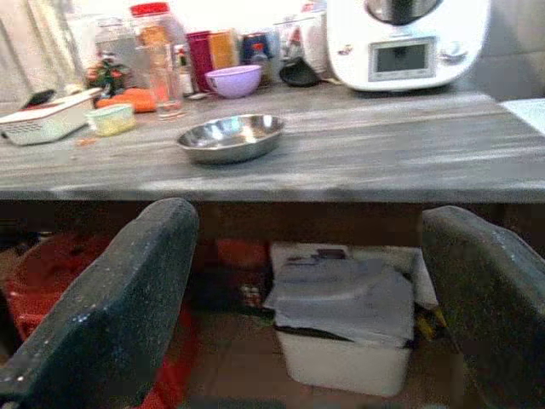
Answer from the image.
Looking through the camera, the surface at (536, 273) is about 6.3 cm away.
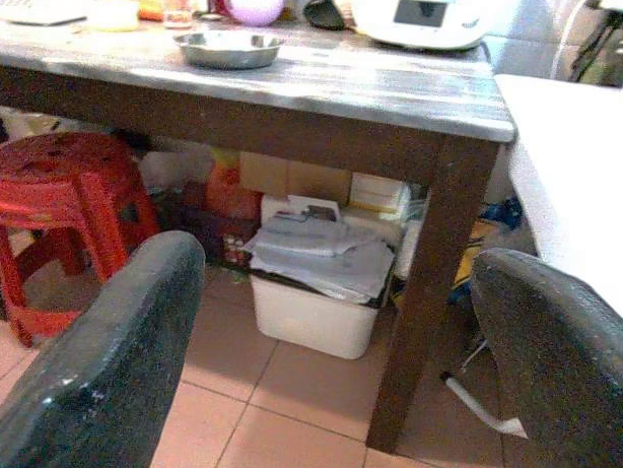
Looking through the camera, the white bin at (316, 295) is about 93.5 cm away.
